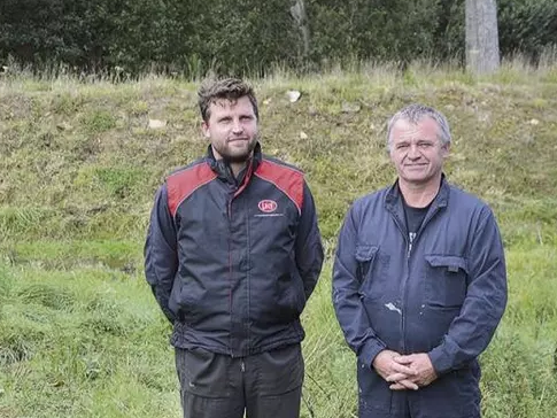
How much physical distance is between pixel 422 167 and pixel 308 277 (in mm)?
691

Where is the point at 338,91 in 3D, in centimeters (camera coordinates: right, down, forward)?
(103, -204, 1417)

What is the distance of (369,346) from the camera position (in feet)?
10.3

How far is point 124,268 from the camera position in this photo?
926cm

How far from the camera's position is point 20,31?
20469mm

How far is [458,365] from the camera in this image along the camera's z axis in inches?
118

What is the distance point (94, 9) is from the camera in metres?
21.2

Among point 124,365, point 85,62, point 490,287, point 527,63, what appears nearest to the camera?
point 490,287

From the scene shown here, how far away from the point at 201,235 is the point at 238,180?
0.87 ft

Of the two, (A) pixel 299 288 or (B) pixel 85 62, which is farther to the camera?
(B) pixel 85 62

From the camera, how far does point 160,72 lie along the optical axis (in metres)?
20.9

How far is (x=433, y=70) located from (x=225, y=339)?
13.1 metres

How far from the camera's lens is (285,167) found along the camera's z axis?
3375 mm

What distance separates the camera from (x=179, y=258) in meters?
3.31

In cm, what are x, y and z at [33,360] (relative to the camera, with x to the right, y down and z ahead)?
(-171, 106, 558)

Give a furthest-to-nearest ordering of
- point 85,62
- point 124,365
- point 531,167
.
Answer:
point 85,62, point 531,167, point 124,365

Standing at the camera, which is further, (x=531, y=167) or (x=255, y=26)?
(x=255, y=26)

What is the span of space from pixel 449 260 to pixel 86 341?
3.71 metres

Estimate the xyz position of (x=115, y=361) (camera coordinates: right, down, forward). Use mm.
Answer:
(-1149, 1072, 5654)

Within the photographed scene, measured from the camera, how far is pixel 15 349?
5791mm

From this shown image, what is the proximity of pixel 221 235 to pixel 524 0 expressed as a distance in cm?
2150

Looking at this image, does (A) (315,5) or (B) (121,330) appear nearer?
(B) (121,330)

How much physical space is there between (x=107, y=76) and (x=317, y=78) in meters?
6.10
